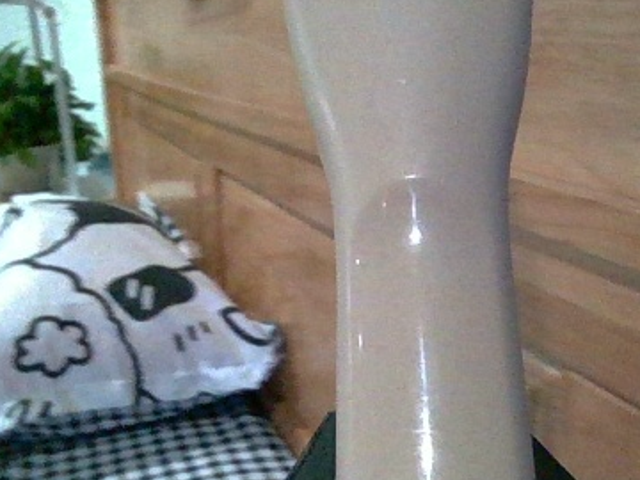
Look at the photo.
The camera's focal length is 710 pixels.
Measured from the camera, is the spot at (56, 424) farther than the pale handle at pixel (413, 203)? yep
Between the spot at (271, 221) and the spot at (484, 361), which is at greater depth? The spot at (271, 221) is further away.
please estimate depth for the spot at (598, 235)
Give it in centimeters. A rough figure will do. Around 33 cm.
